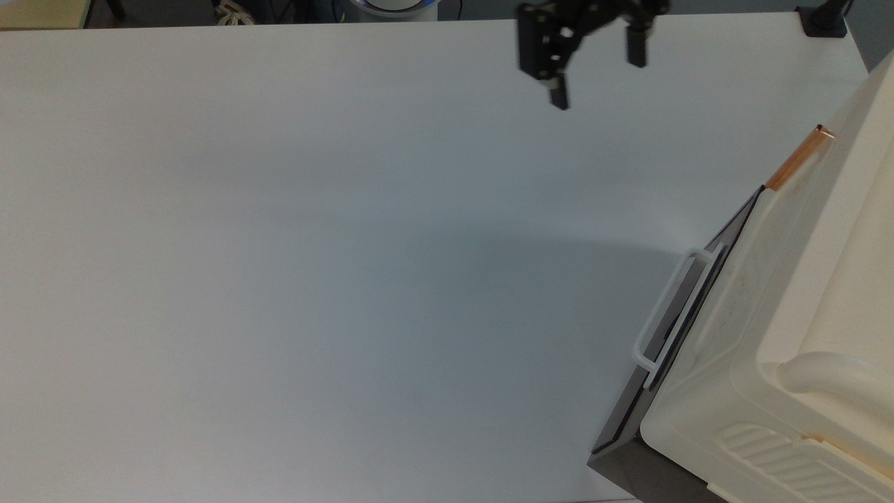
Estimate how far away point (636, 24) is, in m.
0.579
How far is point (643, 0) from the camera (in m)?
0.581
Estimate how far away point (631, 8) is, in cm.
54.8
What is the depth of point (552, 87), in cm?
56.6
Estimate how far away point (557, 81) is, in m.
0.565
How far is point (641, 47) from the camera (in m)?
0.587
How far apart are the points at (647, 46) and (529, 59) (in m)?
0.128
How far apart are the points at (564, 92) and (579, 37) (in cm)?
5.2
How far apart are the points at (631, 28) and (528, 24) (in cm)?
12.5
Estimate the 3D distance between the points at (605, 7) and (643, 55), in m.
0.078
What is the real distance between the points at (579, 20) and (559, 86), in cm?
6.2
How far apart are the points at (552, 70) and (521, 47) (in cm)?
3.4
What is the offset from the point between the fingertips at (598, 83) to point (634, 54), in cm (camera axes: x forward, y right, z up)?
0.1, 3.5, 2.8
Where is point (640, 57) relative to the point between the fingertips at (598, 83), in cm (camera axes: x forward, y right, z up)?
-0.5, 4.0, 2.3
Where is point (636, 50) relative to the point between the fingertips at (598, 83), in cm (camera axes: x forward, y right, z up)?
-0.4, 3.6, 3.0
